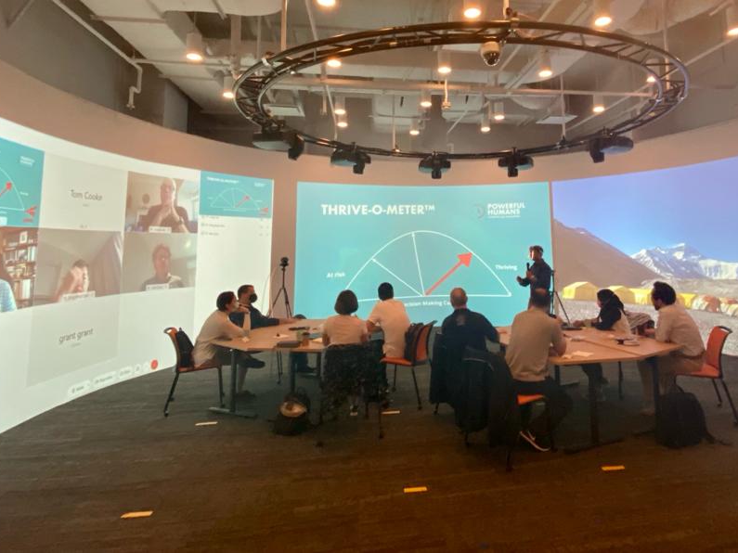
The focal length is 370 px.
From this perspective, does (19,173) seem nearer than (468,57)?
Yes

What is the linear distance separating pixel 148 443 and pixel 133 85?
5751 mm

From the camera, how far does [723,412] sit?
362cm

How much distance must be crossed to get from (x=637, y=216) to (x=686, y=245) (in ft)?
3.08

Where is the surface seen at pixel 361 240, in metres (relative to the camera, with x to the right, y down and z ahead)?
(-0.10, -0.72, 7.51)

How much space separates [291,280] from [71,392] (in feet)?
11.3

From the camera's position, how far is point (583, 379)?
499cm

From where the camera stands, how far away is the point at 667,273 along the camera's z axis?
20.5 feet

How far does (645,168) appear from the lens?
640cm

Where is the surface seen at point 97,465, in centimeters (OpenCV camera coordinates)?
(-221, 156, 327)

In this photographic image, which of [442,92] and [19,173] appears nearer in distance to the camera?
[19,173]

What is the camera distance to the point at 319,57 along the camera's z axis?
11.0 feet

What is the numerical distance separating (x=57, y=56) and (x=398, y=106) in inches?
192

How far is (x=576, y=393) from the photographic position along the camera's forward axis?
450cm

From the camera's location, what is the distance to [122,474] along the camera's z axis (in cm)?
311

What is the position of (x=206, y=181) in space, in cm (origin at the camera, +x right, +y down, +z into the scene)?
(-261, -156, 634)

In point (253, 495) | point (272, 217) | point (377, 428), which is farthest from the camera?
point (272, 217)

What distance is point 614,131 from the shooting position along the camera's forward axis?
521cm

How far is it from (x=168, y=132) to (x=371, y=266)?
4019 mm

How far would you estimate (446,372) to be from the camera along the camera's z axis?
3677mm

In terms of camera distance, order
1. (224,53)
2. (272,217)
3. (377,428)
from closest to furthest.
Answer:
1. (377,428)
2. (224,53)
3. (272,217)

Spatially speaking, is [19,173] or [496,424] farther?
[19,173]

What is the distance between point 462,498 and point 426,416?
4.78 feet
